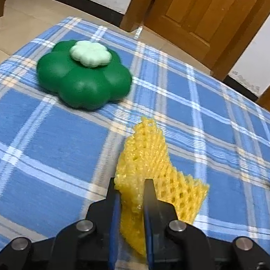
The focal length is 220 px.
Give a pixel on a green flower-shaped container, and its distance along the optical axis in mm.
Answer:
(85, 75), 178 mm

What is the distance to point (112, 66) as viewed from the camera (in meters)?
0.202

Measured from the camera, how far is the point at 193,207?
137 mm

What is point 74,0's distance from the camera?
1.626 metres

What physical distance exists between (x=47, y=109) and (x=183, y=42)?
1912 millimetres

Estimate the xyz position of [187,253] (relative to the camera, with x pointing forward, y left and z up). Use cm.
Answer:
(6.2, -1.7, -4.0)

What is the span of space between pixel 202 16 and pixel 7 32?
1564mm

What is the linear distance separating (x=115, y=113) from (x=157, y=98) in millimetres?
64

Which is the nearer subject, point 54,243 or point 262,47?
point 54,243

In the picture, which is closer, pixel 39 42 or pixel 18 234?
pixel 18 234

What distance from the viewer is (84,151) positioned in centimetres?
16.2

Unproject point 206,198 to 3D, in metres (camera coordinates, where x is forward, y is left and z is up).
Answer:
(0.177, -0.063, -0.056)

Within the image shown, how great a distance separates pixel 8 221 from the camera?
108 mm

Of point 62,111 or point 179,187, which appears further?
point 62,111

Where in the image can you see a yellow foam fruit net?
[155,178]

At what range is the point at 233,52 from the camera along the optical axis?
1479 millimetres

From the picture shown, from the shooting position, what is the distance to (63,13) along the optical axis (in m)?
1.527

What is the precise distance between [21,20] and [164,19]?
49.40 inches

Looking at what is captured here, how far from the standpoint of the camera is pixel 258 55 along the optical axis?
1.399 meters
